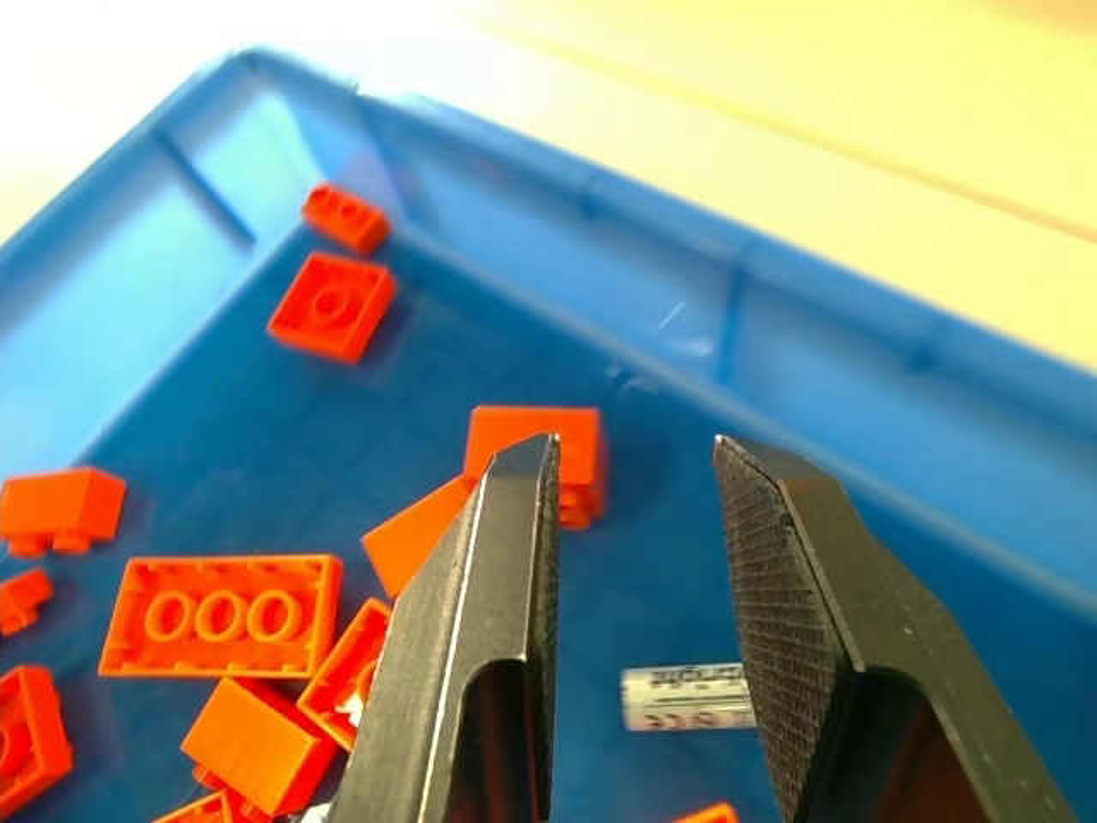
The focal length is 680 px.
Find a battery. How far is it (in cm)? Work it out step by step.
Pixel: (686, 696)
Edge pixels: (686, 666), (689, 729)
Span in pixels = √((689 − 686)² + (729 − 666)²) = 63 px
Physical span ≈ 1.3 cm
Depth = focal length × physical span / span in pixels = 680 × 1.3 / 63 = 14.0 cm
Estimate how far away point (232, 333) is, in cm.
22.8
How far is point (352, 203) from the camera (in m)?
0.225
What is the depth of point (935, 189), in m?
0.203
